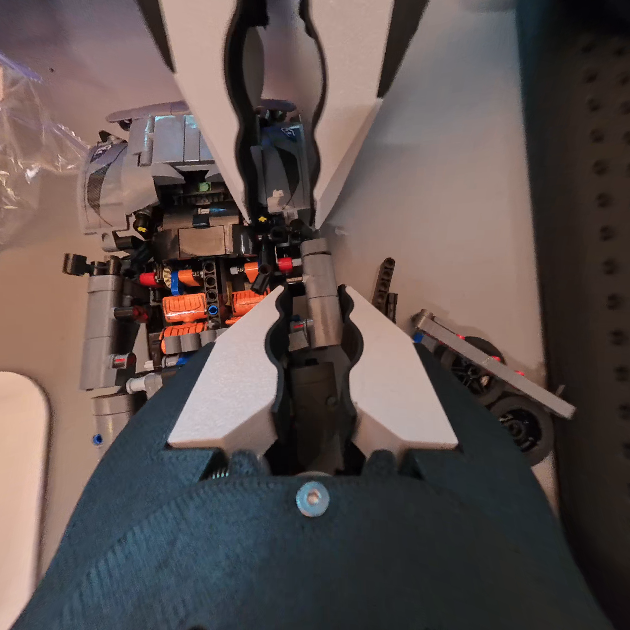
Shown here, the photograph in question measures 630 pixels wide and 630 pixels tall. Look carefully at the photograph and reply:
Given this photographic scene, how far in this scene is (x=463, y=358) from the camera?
164mm

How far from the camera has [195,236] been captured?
14.2 cm

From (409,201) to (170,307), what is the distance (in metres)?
0.169

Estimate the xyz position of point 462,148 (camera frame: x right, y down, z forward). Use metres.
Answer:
(0.106, -0.120, 0.190)

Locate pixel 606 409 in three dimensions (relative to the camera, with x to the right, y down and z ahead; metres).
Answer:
(0.170, 0.055, 0.154)

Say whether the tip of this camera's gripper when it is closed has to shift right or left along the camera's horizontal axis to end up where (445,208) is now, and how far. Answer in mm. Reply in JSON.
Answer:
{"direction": "right", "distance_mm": 92}

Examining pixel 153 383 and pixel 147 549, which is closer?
pixel 147 549

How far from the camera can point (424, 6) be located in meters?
0.078

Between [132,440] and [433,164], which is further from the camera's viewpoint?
[433,164]

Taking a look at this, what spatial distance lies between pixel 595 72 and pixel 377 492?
288mm

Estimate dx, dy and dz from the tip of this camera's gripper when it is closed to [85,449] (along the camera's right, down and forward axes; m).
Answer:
(-0.147, 0.101, 0.017)

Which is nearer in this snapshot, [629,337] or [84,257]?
[84,257]

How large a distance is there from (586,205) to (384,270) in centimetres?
13.2

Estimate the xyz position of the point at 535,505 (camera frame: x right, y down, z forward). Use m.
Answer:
(0.043, 0.037, 0.052)

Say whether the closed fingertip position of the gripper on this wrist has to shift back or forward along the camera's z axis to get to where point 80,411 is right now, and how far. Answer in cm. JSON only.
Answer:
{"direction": "forward", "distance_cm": 1.9}

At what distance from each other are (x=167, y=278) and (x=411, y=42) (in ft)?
0.803

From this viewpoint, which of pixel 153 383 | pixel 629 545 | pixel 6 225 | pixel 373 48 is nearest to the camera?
pixel 373 48

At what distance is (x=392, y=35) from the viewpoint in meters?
0.083

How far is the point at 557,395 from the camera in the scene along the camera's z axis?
15.5 centimetres

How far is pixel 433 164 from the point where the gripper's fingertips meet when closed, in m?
0.131

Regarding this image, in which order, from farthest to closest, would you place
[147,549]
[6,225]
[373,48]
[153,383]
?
[6,225]
[153,383]
[373,48]
[147,549]

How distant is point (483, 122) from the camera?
19.2cm

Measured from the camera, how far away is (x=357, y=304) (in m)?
0.113

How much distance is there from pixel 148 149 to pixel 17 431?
0.191 metres

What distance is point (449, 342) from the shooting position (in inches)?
6.14

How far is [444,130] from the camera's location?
19.1 cm

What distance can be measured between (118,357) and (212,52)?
129 mm
